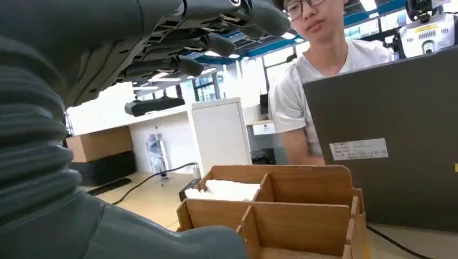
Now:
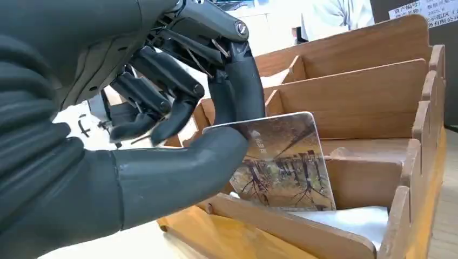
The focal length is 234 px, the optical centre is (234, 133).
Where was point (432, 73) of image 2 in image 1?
[352, 221]
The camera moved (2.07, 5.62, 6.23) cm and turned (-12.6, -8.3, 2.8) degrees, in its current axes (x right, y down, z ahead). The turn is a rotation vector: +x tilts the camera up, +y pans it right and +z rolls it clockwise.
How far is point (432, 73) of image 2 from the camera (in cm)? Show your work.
In image 1: (352, 221)
Lens distortion: small
With the camera's turn undone = (352, 221) rotated by (12.6, 8.3, -2.8) degrees = (393, 164)
Parallax in y = 164 - 73 = 91 px
Pixels from centre = 164 - 133 = 31 px
Depth = (focal length * move down - pixels from centre * move ahead) / parallax = (234 * 5.62 - 31 * 6.23) / 91 = (1315.08 - 193.13) / 91 = 1121.95 / 91 = 12.3 cm
